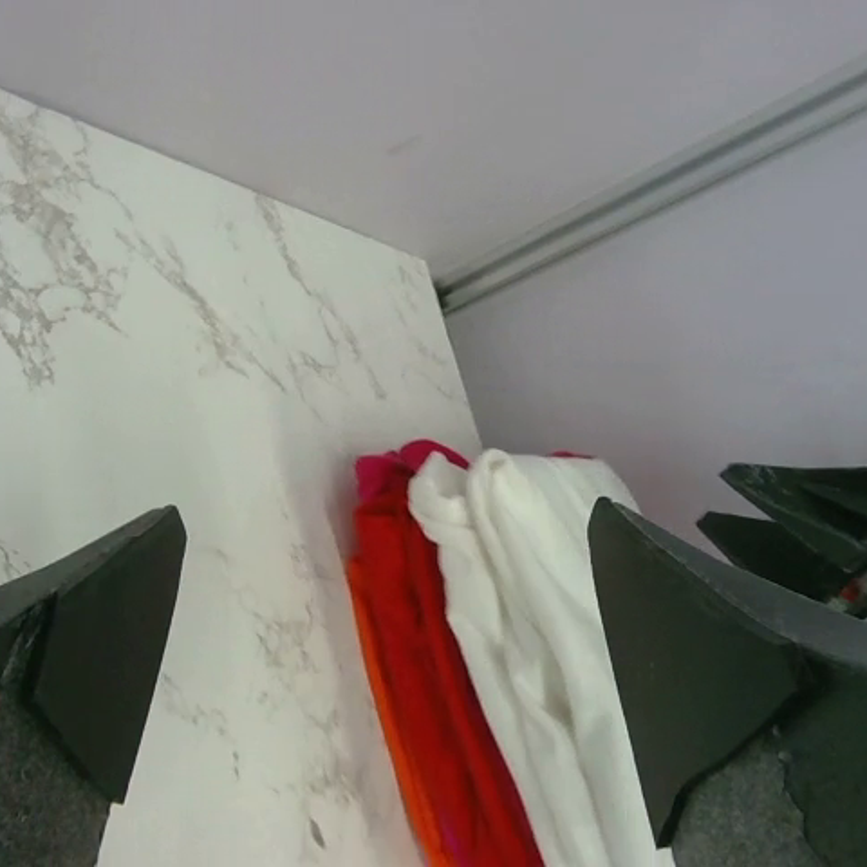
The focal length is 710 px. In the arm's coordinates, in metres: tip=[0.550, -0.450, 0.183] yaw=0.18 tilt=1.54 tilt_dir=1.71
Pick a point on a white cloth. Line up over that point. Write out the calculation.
White cloth: pixel (508, 522)
Spot straight below the gripper: (0, 676)
Error right in the picture ≈ 0.151 m
Error up in the picture ≈ 0.085 m
Picture right, in the arm's axes = (cos(yaw), sin(yaw)) = (cos(0.18), sin(0.18)) = (0.984, 0.179)
Picture up, in the arm's axes = (-sin(yaw), cos(yaw)) = (-0.179, 0.984)
Move = error right × picture right + error up × picture up = 0.151 × (0.984, 0.179) + 0.085 × (-0.179, 0.984) = (0.133, 0.111) m
Target = tip + move = (0.550, -0.450) + (0.133, 0.111) = (0.683, -0.339) m
Length of the move = √(0.133² + 0.111²) = 0.173 m
Lined up before the move (within 0.02 m)? 0.173 ≥ 0.02, so no
